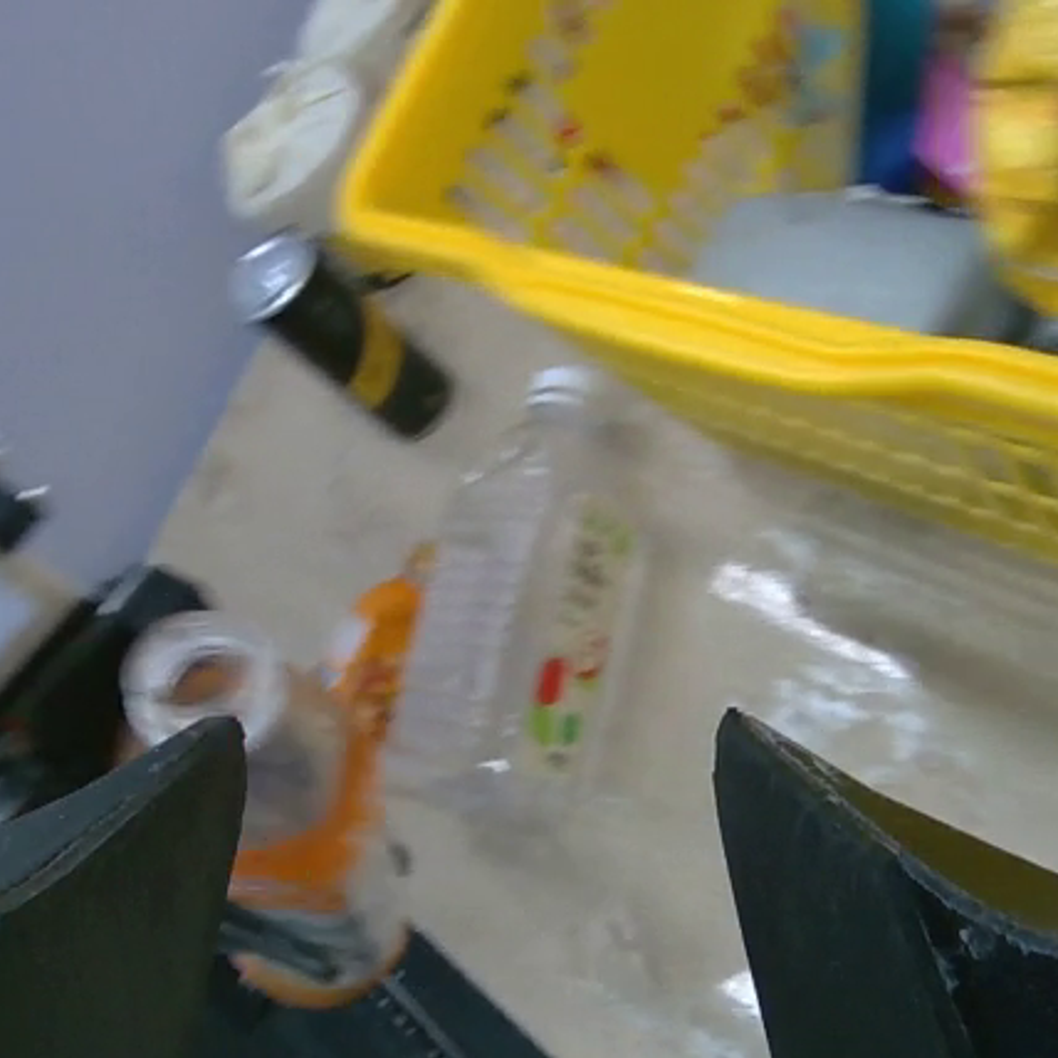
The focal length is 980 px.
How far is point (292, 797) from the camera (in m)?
0.225
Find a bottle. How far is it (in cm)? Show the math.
Pixel: (510, 673)
Opposite edges: (482, 788), (588, 371)
Span in the image = √((588 - 482)² + (788 - 371)²) = 430 px
Real span ≈ 21.7 cm
Depth = focal length · real span / span in the image = 980 · 21.7 / 430 = 49.5 cm
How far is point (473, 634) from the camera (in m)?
0.469
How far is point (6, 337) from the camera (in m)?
0.684
